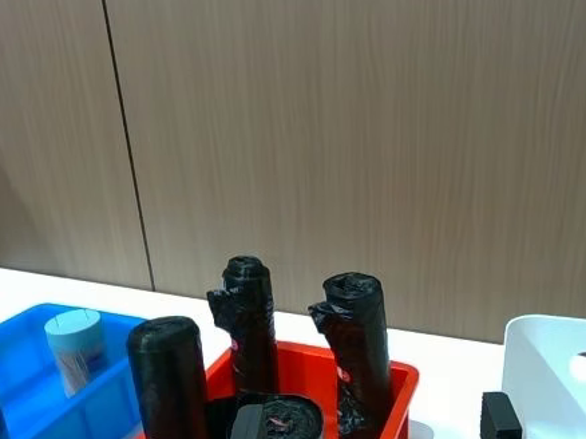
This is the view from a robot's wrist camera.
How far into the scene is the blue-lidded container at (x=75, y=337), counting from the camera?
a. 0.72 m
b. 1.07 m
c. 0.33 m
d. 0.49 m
d
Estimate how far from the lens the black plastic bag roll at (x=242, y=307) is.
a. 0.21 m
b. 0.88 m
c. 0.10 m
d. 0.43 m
d
